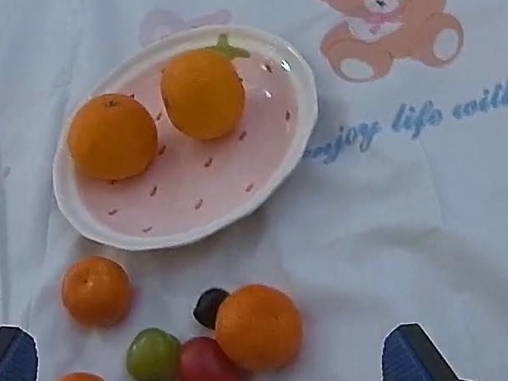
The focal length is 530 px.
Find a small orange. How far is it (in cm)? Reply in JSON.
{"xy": [256, 320], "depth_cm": 25.6}
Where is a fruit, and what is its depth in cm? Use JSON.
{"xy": [113, 140], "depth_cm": 35.3}
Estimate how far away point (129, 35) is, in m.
0.466
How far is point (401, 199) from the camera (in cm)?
28.3
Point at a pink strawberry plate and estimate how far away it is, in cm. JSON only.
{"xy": [194, 190], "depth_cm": 36.0}
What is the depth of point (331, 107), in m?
0.338
